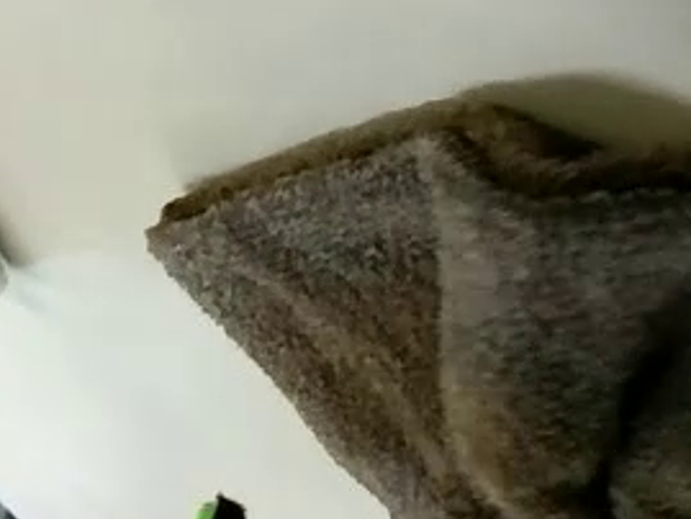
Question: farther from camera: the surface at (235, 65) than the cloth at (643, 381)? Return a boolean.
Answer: true

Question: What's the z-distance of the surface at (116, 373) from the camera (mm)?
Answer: 278 millimeters

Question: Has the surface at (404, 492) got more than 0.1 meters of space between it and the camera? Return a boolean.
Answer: true

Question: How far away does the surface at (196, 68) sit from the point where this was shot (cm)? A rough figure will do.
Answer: 15 centimeters

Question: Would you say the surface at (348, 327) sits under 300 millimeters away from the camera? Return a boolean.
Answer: true

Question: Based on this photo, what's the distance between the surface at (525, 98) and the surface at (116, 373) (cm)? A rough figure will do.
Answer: 20 centimeters

